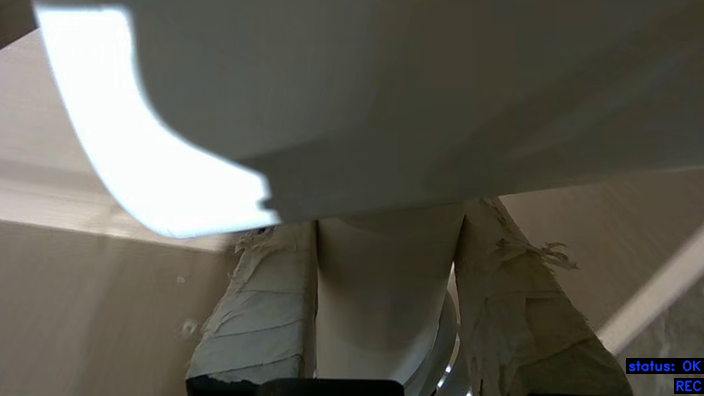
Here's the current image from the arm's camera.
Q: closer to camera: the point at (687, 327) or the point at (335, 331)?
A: the point at (335, 331)
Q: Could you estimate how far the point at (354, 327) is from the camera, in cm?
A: 11.8 cm
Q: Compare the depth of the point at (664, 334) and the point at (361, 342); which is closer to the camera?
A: the point at (361, 342)
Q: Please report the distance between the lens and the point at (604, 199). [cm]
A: 16.7 cm
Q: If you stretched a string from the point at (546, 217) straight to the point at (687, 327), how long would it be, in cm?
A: 11.8 cm
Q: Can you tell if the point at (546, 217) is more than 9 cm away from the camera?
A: yes
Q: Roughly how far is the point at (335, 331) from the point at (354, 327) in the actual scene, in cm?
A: 0.7 cm
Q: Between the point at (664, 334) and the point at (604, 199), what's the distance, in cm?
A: 14.1 cm
